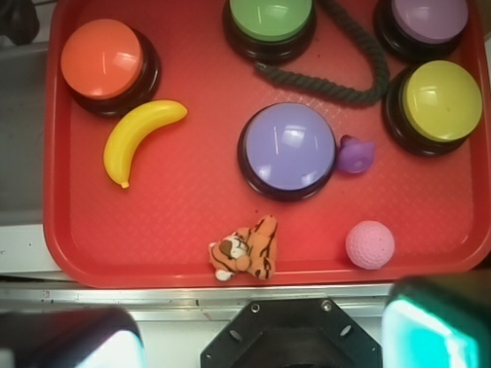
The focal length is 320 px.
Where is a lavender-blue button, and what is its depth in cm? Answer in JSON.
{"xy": [288, 148], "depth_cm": 26.7}
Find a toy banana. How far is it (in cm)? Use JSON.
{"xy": [138, 137], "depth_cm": 28.7}
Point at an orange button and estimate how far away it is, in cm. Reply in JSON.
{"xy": [103, 60], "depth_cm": 26.7}
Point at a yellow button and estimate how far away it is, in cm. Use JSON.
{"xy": [440, 102], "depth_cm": 26.5}
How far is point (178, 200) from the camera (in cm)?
30.0
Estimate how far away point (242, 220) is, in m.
0.300
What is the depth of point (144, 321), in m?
0.294
